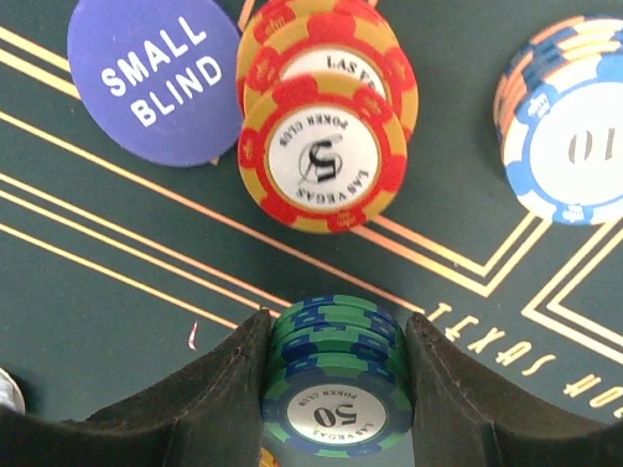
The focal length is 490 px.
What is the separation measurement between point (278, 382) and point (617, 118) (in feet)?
0.32

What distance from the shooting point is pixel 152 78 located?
0.417 feet

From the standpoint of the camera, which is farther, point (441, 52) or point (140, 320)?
point (140, 320)

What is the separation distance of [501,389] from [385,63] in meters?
0.07

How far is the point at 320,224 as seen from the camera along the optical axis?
0.410ft

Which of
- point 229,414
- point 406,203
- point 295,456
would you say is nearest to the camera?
point 229,414

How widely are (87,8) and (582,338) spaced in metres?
0.17

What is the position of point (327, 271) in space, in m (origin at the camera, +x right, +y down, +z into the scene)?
(0.005, 0.012, 0.155)

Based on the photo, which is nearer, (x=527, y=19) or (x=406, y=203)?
(x=527, y=19)

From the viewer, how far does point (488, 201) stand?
134 mm

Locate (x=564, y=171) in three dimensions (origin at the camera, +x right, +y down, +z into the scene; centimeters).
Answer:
(5.8, -1.4, 10.9)

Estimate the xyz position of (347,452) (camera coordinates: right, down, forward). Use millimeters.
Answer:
(10, 61, 133)

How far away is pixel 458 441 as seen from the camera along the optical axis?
0.265 feet

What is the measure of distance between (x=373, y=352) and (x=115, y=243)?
93 millimetres

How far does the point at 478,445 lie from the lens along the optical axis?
0.224ft

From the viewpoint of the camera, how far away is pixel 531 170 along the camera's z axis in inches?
4.34

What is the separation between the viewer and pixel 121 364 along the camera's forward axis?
19.1 centimetres

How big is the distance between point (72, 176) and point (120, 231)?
0.02 metres

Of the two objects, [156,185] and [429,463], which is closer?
[429,463]

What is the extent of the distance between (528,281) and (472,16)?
79 millimetres

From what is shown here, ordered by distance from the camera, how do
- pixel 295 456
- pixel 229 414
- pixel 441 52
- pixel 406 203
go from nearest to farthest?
pixel 229 414 < pixel 441 52 < pixel 406 203 < pixel 295 456

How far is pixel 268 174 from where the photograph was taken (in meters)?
0.12

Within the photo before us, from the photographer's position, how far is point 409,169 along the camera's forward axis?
0.13 meters
